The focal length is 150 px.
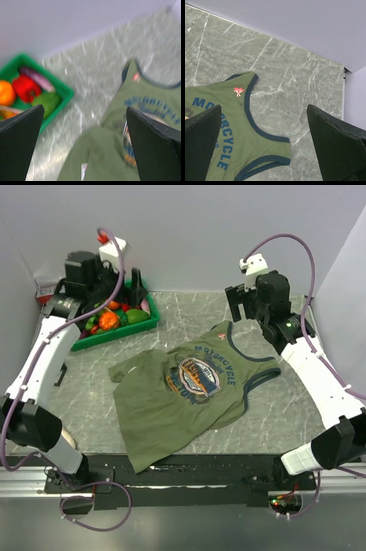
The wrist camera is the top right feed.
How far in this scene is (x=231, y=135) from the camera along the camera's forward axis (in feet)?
1.382

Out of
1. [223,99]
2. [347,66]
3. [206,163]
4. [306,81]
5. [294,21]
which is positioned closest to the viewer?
[206,163]

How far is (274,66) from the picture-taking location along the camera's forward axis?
0.531 m

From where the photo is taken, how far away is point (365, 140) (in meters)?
0.063

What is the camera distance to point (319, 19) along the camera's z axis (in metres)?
0.456

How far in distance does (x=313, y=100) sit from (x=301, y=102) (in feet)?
0.156

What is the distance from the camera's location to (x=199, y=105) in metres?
0.414

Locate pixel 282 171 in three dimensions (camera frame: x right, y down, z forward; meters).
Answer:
(0.020, 0.240, 0.437)

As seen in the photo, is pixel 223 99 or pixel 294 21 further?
pixel 294 21

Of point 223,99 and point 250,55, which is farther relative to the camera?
point 250,55

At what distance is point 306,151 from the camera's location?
0.478 m

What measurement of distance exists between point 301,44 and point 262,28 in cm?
16.2

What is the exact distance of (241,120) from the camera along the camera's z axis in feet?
1.451

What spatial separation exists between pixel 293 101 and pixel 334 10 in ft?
0.982

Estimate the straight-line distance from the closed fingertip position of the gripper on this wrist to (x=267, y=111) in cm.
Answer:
33.2

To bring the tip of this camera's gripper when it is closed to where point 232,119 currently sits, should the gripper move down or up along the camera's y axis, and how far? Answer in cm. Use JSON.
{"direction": "down", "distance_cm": 6.8}

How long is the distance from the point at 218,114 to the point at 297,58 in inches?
18.92

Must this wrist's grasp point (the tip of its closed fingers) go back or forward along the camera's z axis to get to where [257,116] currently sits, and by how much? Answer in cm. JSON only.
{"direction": "forward", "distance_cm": 31.3}

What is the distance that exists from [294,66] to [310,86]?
96 millimetres

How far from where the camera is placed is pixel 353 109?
1.879 ft

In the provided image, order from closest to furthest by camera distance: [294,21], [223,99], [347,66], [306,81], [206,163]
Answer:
[206,163], [223,99], [294,21], [306,81], [347,66]

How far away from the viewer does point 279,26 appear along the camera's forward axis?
0.517 metres

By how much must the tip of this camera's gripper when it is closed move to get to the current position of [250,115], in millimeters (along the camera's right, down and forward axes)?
(-66, 58, 305)

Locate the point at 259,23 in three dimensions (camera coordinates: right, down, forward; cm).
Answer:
(-5.9, -23.9, 52.4)

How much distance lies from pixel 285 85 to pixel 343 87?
246mm

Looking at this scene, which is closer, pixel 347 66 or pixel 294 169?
pixel 294 169

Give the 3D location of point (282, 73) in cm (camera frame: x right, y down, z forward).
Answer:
(2.5, -6.0, 53.3)
